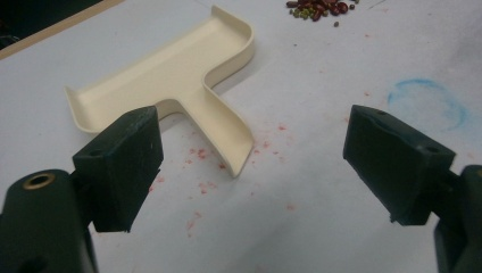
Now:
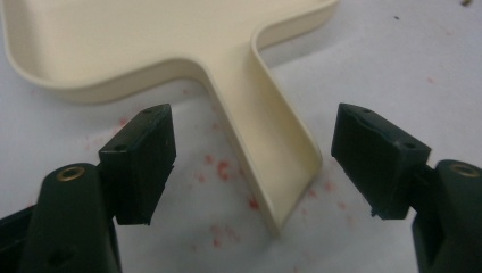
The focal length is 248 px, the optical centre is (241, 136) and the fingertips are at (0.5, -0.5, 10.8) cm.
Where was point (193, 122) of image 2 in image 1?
[181, 134]
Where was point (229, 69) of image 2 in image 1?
[197, 101]
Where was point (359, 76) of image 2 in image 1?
[277, 82]
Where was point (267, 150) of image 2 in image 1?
[226, 136]
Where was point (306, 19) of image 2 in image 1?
[237, 61]
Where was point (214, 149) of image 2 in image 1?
[194, 144]
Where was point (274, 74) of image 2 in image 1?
[223, 97]
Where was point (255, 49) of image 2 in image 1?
[205, 84]
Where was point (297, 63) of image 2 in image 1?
[237, 86]
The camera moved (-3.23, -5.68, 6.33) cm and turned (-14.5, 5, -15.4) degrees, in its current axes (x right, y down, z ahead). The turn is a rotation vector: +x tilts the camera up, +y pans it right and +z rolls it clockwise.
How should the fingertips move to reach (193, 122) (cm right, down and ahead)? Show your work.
In image 1: (181, 134)
Lens distortion: small
With the camera's turn undone = (181, 134) rotated by (14.5, -5, 15.4) degrees = (166, 49)
Disparity in y = 49 - 122 = -73 px
Pixels from centre = 49 - 136 = -87 px
Depth = (focal length * move down - pixels from centre * move ahead) / disparity = (248 * (-5.68) - (-87) * 6.33) / (-73) = (-1408.64 - (-550.71)) / (-73) = -857.93 / (-73) = 11.8 cm
Right of the camera = (x - centre x) * depth / focal length = (193 - 241) * 11.8 / 248 = -2.3 cm
Down from the camera = (y - centre y) * depth / focal length = (122 - 136) * 11.8 / 248 = -0.7 cm
Offset = (right, down, depth) - fingertips = (-2.3, -0.7, 11.8) - (0.5, -0.5, 10.8) = (-2.8, -0.2, 1.0) cm
Would the fingertips close on that exact spot? maybe
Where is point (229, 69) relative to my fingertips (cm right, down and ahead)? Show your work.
In image 1: (197, 101)
Lens distortion: small
With the camera's turn undone = (197, 101) rotated by (14.5, -5, 15.4) degrees = (191, 18)
Disparity in y = 18 - 69 = -51 px
Pixels from centre = 18 - 136 = -118 px
Depth = (focal length * move down - pixels from centre * move ahead) / disparity = (248 * (-5.68) - (-118) * 6.33) / (-51) = (-1408.64 - (-746.94)) / (-51) = -661.7 / (-51) = 13.0 cm
Right of the camera = (x - centre x) * depth / focal length = (229 - 241) * 13.0 / 248 = -0.6 cm
Down from the camera = (y - centre y) * depth / focal length = (69 - 136) * 13.0 / 248 = -3.5 cm
Offset = (right, down, depth) - fingertips = (-0.6, -3.5, 13.0) - (0.5, -0.5, 10.8) = (-1.1, -3.0, 2.2) cm
Would the fingertips close on that exact spot? no
